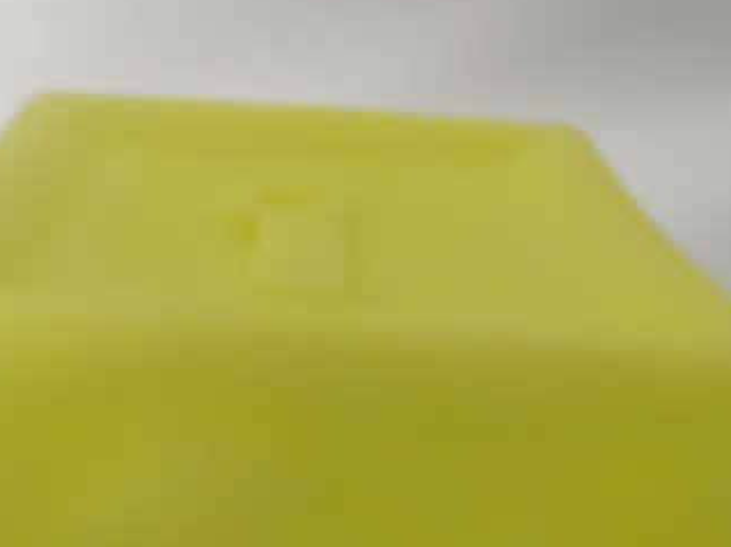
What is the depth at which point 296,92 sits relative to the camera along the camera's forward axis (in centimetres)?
24.5

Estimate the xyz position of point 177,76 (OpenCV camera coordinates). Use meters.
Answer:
(-0.040, -0.042, 0.243)

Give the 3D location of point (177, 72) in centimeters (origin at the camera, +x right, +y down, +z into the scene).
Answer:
(-4.0, -4.3, 24.2)

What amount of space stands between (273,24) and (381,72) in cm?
2.5

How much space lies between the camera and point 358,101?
24.6 cm

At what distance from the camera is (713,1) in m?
0.243

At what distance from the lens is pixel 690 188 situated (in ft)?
0.849

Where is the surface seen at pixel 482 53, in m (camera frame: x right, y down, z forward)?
(0.025, -0.047, 0.244)

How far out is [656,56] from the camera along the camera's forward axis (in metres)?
0.247

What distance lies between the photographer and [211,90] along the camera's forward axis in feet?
0.800

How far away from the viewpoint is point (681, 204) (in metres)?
0.260

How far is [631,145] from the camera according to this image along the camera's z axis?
0.834 ft

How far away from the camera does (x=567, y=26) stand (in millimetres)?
243
